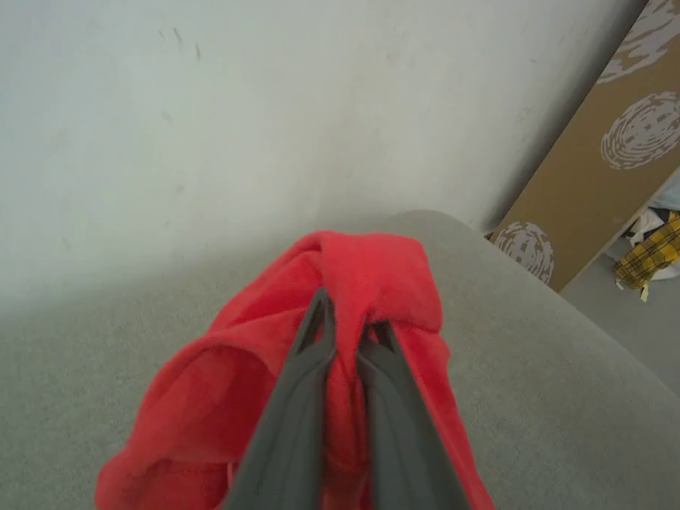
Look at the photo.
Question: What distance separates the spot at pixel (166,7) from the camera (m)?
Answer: Approximately 0.314 m

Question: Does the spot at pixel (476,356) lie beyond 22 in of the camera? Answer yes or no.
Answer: No

